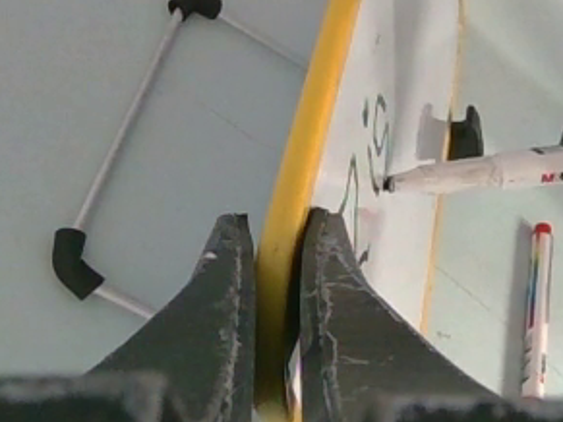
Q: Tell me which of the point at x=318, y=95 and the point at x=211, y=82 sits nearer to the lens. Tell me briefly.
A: The point at x=318, y=95.
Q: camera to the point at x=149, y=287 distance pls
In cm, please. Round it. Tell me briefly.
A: That's 32 cm.
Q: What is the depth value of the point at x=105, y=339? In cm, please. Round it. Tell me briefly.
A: 31 cm, roughly.
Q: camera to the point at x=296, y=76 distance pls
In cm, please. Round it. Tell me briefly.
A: That's 40 cm.
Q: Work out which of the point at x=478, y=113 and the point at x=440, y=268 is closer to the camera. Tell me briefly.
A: The point at x=440, y=268 is closest.
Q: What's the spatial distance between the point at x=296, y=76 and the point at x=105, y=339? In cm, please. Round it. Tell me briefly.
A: About 16 cm, straight-line.
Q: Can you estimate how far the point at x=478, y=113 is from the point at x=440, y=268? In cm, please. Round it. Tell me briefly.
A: Somewhere around 11 cm.
